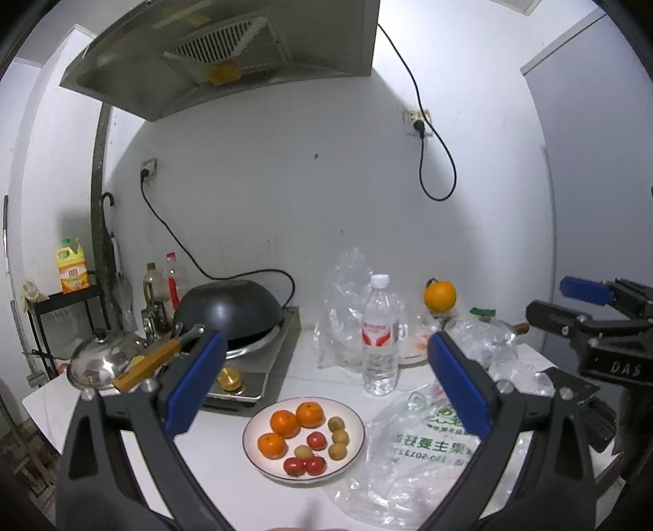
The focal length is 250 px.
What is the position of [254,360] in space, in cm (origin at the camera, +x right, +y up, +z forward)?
(-13.3, -18.3, 44.0)

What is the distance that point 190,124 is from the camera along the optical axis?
73.2cm

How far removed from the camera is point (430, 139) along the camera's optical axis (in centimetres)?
67.5

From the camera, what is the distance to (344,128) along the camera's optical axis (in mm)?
696

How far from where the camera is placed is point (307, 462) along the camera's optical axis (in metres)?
0.25

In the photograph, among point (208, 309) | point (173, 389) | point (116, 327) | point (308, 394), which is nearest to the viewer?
point (173, 389)

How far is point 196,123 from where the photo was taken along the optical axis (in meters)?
0.73

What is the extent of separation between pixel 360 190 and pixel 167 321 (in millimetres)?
760

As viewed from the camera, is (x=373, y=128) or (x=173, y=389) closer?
(x=173, y=389)

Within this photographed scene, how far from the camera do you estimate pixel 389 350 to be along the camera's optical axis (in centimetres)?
40.4

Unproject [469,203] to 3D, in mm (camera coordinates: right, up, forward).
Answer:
(463, 194, 690)

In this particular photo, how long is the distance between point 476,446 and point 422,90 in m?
0.95

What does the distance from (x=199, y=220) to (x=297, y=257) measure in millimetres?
372

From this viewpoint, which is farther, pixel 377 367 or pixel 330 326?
pixel 330 326

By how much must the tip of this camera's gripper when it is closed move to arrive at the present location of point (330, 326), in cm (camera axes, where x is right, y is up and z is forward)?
(1.2, -9.6, 38.7)

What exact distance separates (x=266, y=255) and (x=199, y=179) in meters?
0.37

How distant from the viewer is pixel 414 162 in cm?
69.1

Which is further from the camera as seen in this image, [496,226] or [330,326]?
[496,226]

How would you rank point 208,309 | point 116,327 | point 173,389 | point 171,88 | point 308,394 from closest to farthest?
point 173,389
point 308,394
point 208,309
point 171,88
point 116,327

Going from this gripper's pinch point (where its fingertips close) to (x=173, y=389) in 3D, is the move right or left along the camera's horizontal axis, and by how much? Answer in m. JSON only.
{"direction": "left", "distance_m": 0.052}

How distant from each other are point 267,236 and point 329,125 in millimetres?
402

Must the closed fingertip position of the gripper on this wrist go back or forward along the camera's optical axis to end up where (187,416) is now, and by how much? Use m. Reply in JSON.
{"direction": "back", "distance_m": 0.062}

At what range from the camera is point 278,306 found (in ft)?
2.13

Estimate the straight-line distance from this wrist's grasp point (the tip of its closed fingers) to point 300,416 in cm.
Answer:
28.8

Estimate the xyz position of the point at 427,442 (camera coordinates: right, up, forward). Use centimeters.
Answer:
(15.2, -26.4, 27.9)

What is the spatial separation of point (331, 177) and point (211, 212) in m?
0.41

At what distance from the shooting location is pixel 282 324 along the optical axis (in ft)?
2.02
